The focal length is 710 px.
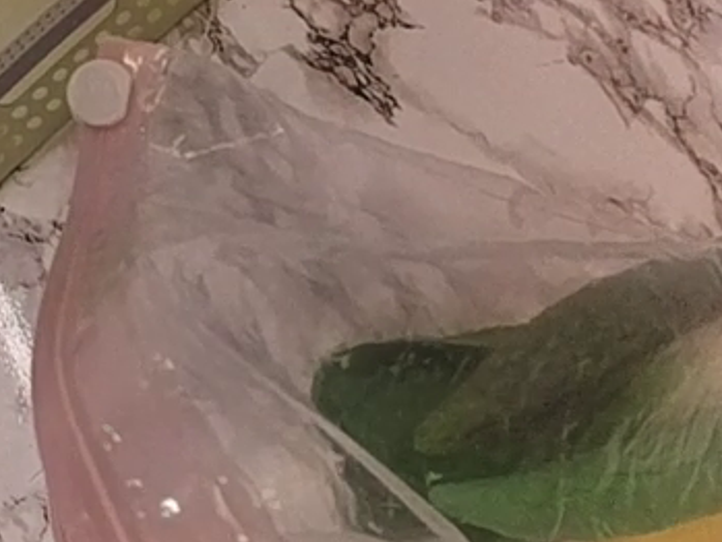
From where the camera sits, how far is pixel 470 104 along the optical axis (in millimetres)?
351

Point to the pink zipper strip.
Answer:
(100, 447)

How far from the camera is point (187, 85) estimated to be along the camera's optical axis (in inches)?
14.14

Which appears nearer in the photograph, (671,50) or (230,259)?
(230,259)

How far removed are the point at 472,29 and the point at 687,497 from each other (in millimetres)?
247

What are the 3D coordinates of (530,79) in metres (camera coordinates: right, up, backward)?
(0.089, 0.096, -0.351)

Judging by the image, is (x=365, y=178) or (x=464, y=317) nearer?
(x=464, y=317)

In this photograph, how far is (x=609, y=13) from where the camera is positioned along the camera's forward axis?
1.163 feet

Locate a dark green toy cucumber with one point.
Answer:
(617, 354)

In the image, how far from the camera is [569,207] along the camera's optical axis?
0.34 metres

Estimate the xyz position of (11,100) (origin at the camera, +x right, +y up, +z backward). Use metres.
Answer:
(-0.168, 0.084, -0.311)

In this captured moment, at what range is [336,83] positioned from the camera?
36.1cm

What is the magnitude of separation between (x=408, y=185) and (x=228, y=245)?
9.0 cm

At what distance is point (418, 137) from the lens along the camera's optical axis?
35.0cm

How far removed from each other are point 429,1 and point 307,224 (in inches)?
5.59

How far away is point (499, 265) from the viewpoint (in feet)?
1.07

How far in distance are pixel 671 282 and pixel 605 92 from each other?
0.10 metres

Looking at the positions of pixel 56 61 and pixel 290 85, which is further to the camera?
pixel 290 85

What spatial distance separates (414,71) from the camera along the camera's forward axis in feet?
1.18
